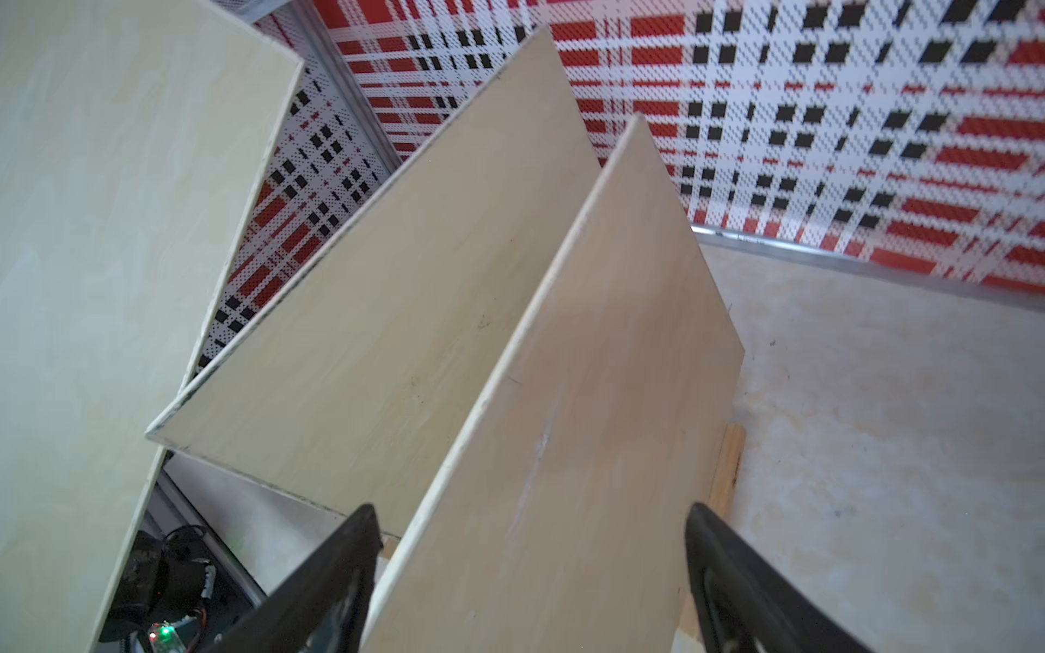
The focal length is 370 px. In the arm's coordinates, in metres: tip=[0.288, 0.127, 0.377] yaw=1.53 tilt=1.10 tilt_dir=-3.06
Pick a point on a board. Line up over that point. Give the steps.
Board: pixel (539, 559)
Where the gripper would land: (593, 575)
Gap right in the image: about -0.026 m
Gap up in the image: about 0.004 m
Image right, in the arm's axes = (cos(yaw), sin(yaw)) = (cos(1.53), sin(1.53)) = (0.041, 0.999)
Image up, in the arm's axes = (-sin(yaw), cos(yaw)) = (-0.999, 0.041)
Move = gap right * image right + gap up * image up = -0.026 * (0.041, 0.999) + 0.004 * (-0.999, 0.041) = (-0.005, -0.026) m
Target = tip + move = (0.288, 0.127) + (-0.005, -0.026) = (0.283, 0.101) m
Distance to move = sqrt((-0.005)^2 + (-0.026)^2) = 0.026 m
Already lined up (within 0.02 m)? 0.026 >= 0.02, so no
